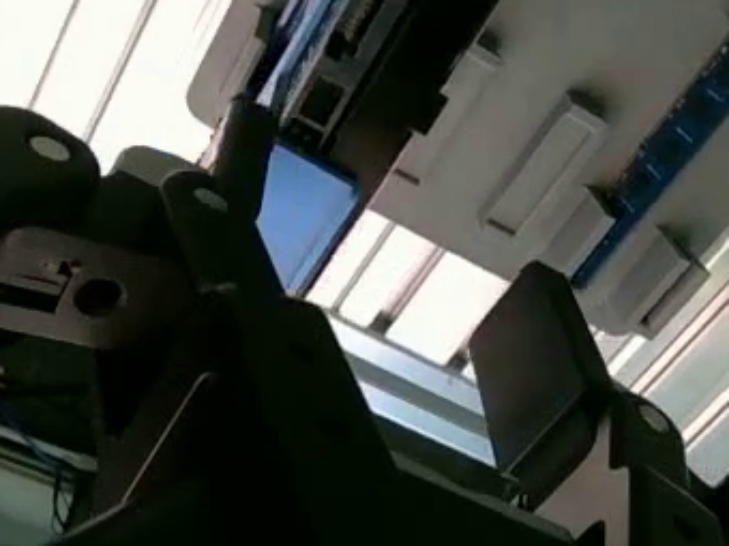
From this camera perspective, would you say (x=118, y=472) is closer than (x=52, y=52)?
Yes

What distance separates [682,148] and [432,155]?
0.086m

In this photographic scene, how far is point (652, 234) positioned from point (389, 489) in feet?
0.919

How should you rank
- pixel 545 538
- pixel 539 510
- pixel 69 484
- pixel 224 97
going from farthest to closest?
1. pixel 69 484
2. pixel 224 97
3. pixel 539 510
4. pixel 545 538

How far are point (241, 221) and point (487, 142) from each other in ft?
0.694

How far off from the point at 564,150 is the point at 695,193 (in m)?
0.060

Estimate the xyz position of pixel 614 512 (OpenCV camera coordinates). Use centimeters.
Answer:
(2.8, 2.7, 9.8)

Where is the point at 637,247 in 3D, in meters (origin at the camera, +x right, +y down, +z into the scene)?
(0.106, -0.010, 0.334)

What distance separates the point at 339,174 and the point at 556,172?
0.564 feet

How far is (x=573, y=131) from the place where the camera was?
0.996 ft

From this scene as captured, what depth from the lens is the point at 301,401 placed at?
0.082 metres

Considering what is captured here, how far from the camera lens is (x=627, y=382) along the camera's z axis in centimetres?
38.1

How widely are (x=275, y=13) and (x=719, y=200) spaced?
0.181 metres

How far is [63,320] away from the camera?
100 mm

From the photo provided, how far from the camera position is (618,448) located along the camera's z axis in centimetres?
11.2

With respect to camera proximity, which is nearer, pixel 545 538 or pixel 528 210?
pixel 545 538

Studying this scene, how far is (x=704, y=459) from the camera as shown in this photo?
40.6 centimetres

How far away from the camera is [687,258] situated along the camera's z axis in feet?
1.046

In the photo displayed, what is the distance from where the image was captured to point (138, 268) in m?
0.102

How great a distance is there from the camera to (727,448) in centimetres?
40.3

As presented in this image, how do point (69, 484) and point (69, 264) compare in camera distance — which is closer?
point (69, 264)

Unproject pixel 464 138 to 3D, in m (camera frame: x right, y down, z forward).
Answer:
(0.036, -0.049, 0.310)

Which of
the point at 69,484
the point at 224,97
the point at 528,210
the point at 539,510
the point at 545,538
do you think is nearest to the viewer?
the point at 545,538
